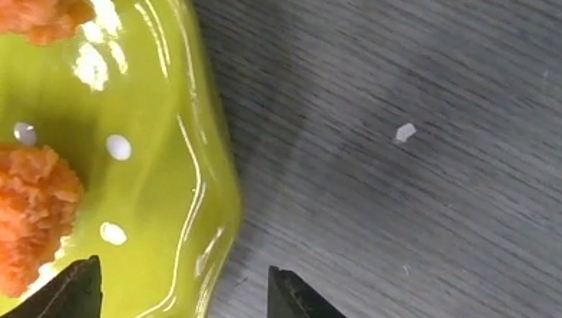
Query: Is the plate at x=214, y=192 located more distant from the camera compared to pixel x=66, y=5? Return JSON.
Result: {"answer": true}
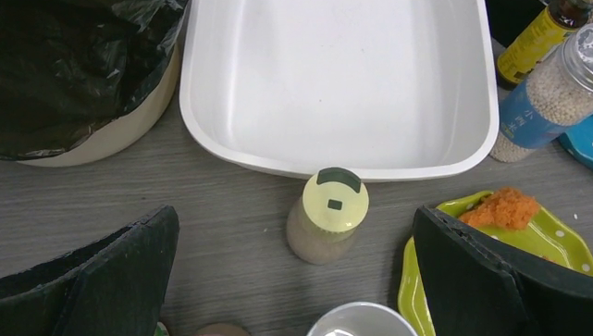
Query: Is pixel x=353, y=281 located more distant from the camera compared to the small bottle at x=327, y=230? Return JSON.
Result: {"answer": true}
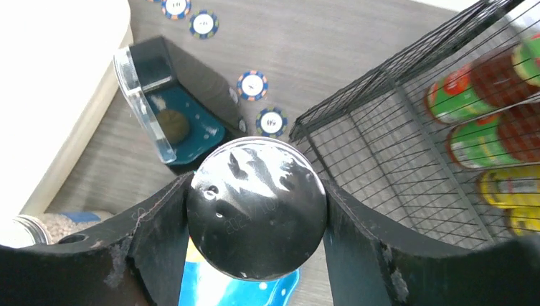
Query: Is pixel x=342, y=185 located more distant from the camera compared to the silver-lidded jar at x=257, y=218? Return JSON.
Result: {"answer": true}
